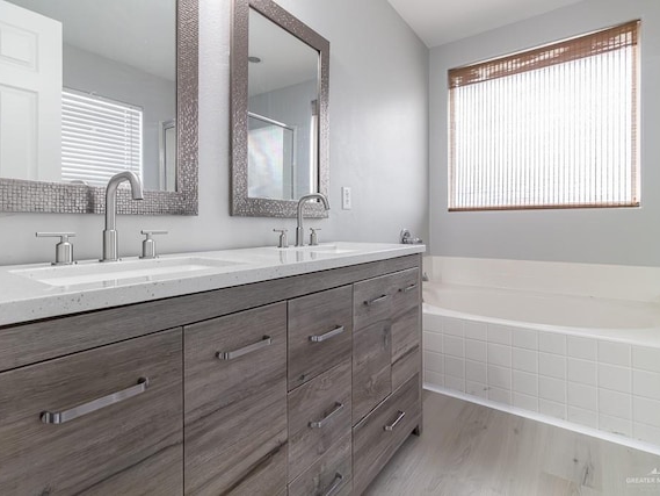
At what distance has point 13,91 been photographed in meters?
0.85

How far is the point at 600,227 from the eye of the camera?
8.21ft

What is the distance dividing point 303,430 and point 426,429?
1041 millimetres

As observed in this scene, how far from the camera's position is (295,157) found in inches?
66.8

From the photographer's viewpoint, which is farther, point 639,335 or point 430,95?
point 430,95

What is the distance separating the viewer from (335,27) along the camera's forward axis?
194 centimetres

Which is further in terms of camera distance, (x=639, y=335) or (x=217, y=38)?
(x=639, y=335)

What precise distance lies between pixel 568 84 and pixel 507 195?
0.82 metres

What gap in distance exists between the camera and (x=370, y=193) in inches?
89.9

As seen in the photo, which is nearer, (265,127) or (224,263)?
(224,263)

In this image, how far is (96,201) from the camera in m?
0.98

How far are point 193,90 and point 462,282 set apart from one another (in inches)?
98.2

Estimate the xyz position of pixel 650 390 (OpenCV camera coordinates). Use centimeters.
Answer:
(134, 60, 161)

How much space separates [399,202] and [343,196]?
749 mm

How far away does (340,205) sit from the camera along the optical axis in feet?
6.58

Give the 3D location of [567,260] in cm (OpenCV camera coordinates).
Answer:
(162, 9, 261)

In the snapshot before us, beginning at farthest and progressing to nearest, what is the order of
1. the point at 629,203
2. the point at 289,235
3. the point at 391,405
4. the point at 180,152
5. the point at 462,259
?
the point at 462,259 > the point at 629,203 > the point at 289,235 > the point at 391,405 > the point at 180,152

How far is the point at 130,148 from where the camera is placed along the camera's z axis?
3.53 ft

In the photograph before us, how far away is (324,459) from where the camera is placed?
103 cm

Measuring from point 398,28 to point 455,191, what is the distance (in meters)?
1.28

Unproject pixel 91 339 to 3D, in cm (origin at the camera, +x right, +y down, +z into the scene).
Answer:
(-34, 13, 53)

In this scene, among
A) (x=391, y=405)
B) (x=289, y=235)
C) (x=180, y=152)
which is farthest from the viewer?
(x=289, y=235)

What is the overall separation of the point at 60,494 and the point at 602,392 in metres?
2.01
